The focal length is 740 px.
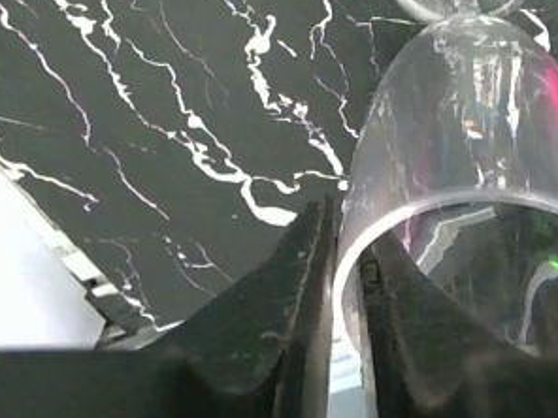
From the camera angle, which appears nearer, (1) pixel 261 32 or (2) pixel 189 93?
(1) pixel 261 32

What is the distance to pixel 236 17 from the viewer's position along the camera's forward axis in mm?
328

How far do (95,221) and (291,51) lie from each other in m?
0.16

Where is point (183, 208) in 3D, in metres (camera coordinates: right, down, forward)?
(-0.050, -0.001, 0.406)

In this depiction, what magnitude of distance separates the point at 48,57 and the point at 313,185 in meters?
0.14

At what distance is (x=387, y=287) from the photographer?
10.1 centimetres

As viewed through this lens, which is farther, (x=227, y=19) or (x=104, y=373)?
(x=227, y=19)

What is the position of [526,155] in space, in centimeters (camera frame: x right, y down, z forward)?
(4.5, -1.0, 12.9)

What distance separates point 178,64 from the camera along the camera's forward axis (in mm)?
348

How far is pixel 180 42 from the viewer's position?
1.113ft

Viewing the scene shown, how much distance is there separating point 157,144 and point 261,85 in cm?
6.6

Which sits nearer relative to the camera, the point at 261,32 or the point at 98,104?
the point at 261,32

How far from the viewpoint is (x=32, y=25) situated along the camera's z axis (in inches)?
13.55

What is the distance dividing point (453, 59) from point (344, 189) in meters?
0.22

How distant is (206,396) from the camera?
0.138ft

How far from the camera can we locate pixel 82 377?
3.6cm

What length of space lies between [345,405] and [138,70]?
0.27 meters

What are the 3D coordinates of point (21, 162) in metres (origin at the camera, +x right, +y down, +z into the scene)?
(-0.133, -0.025, 0.400)

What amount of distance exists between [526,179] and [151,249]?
0.33 metres

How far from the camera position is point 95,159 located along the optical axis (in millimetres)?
392

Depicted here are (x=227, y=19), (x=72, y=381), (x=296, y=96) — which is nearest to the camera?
(x=72, y=381)

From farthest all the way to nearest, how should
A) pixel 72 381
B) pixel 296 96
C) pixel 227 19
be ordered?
1. pixel 296 96
2. pixel 227 19
3. pixel 72 381

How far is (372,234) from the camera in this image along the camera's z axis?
0.12m
